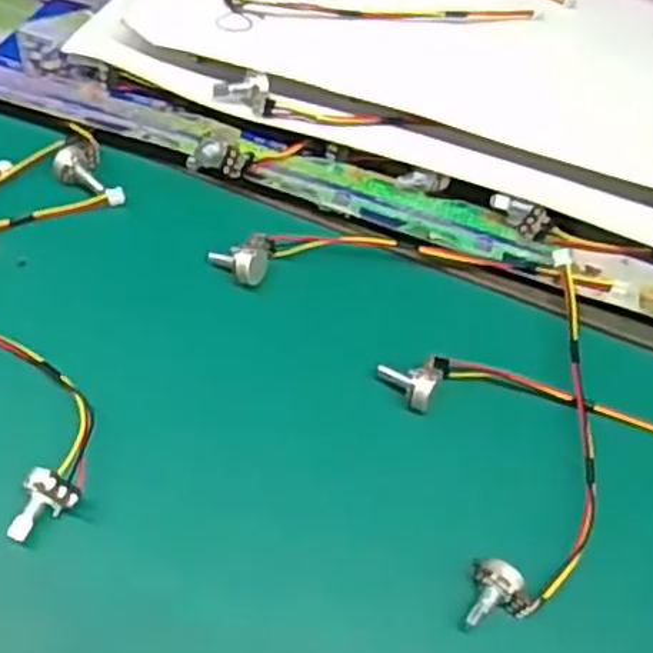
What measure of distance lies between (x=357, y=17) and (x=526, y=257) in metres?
0.140

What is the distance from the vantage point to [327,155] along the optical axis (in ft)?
1.322

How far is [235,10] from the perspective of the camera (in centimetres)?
40.9

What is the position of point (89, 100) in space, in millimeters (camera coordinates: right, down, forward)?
(-112, -107, 408)

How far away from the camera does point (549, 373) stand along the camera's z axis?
358 mm

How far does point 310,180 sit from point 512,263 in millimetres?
97

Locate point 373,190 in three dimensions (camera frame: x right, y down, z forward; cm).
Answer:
(2.2, -6.2, 39.5)

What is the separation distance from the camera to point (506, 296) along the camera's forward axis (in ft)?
1.226

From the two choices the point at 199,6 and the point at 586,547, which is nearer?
the point at 586,547

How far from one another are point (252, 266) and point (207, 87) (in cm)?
9.3

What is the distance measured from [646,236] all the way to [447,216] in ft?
0.292

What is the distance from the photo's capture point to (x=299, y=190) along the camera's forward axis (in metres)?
0.388

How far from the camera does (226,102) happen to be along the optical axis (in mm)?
399

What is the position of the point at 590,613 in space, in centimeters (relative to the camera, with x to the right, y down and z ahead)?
(9.4, 10.2, 31.4)

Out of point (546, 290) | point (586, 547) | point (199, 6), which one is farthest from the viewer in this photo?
point (199, 6)

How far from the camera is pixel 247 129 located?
41.0cm

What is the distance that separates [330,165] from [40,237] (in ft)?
0.438

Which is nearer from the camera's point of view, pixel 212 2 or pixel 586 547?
pixel 586 547

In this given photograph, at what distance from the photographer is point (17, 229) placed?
37.9 cm

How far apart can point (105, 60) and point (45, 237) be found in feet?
0.299

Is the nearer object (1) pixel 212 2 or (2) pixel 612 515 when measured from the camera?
(2) pixel 612 515

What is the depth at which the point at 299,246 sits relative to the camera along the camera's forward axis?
377 mm

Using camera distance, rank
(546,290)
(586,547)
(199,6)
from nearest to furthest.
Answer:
(586,547) → (546,290) → (199,6)
